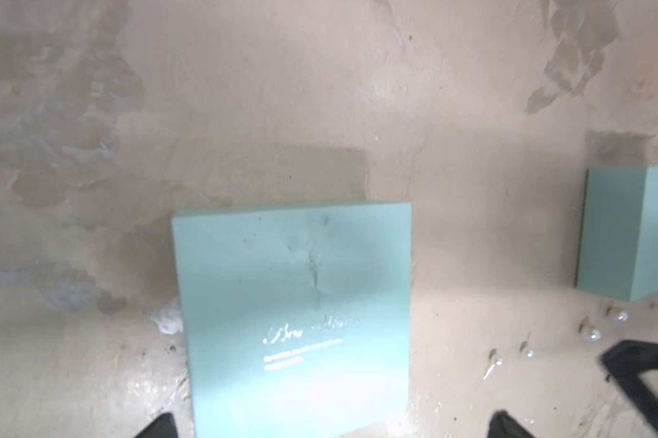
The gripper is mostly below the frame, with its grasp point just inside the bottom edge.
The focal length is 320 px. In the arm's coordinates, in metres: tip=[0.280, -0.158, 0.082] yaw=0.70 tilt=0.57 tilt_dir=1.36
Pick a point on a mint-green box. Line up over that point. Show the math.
Mint-green box: pixel (640, 201)
Where the gripper would land: (301, 378)
Offset right in the image ≈ 0.251 m
Offset up in the image ≈ 0.061 m
Image right, in the arm's axes = (cos(yaw), sin(yaw)) = (cos(0.70), sin(0.70)) = (0.765, 0.644)
Image up, in the arm's axes = (-sin(yaw), cos(yaw)) = (-0.644, 0.765)
Move = offset right * image right + offset up * image up = 0.251 * (0.765, 0.644) + 0.061 * (-0.644, 0.765) = (0.153, 0.208) m
Target = tip + move = (0.280, -0.158) + (0.153, 0.208) = (0.433, 0.050) m
Length of the move = sqrt(0.153^2 + 0.208^2) = 0.258 m
Lined up before the move (within 0.02 m)? 0.258 >= 0.02, so no
